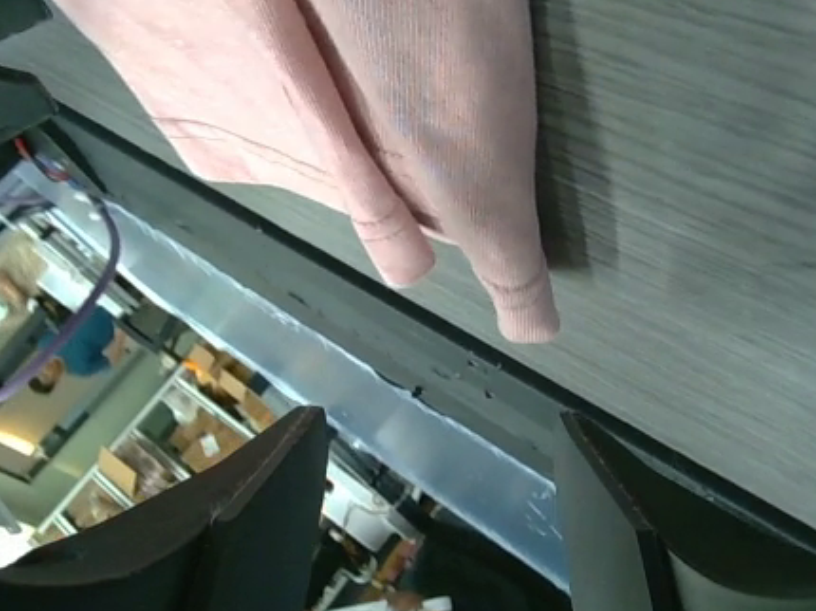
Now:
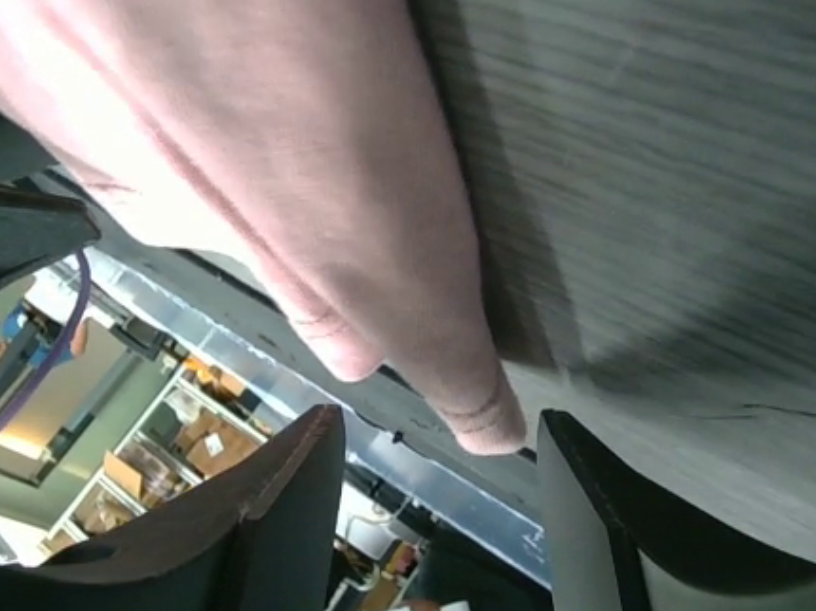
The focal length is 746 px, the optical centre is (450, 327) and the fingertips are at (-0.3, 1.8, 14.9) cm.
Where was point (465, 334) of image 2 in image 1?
[522, 205]
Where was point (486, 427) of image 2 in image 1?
[529, 307]
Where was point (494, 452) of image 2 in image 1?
[530, 340]
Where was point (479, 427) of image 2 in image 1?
[522, 305]
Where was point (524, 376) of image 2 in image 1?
[559, 281]
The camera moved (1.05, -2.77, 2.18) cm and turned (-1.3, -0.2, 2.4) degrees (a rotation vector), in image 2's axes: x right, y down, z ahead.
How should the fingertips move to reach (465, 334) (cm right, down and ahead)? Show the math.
Match in image 1: (522, 205)
Lens distortion: small
With the camera's turn undone = (522, 205) rotated by (1.3, 0.2, -2.4) degrees = (519, 185)
Shift in y = 185 - 334 = -149 px
Pixels from centre = 185 - 327 = -142 px
Depth = (focal length * move down - pixels from centre * move ahead) / shift = (746 * (-2.77) - (-142) * 2.18) / (-149) = (-2066.42 - (-309.56)) / (-149) = -1756.86 / (-149) = 11.8 cm
Right of the camera = (x - centre x) * depth / focal length = (465 - 450) * 11.8 / 746 = 0.2 cm
Down from the camera = (y - centre y) * depth / focal length = (334 - 327) * 11.8 / 746 = 0.1 cm
Offset = (right, down, depth) - fingertips = (0.2, 0.1, 11.8) - (-0.3, 1.8, 14.9) = (0.5, -1.7, -3.1) cm
Between the fingers? no
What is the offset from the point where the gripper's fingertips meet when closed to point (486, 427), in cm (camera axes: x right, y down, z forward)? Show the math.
Match in image 1: (529, 307)
Lens distortion: small
With the camera's turn undone = (529, 307) rotated by (1.3, 0.2, -2.4) degrees = (530, 287)
Shift in y = 287 - 427 = -140 px
Pixels from centre = 287 - 327 = -40 px
Depth = (focal length * move down - pixels from centre * move ahead) / shift = (746 * (-2.77) - (-40) * 2.18) / (-140) = (-2066.42 - (-87.2)) / (-140) = -1979.22 / (-140) = 14.1 cm
Right of the camera = (x - centre x) * depth / focal length = (486 - 450) * 14.1 / 746 = 0.7 cm
Down from the camera = (y - centre y) * depth / focal length = (427 - 327) * 14.1 / 746 = 1.9 cm
Offset = (right, down, depth) - fingertips = (0.7, 1.9, 14.1) - (-0.3, 1.8, 14.9) = (1.0, 0.1, -0.8) cm
Between the fingers? yes
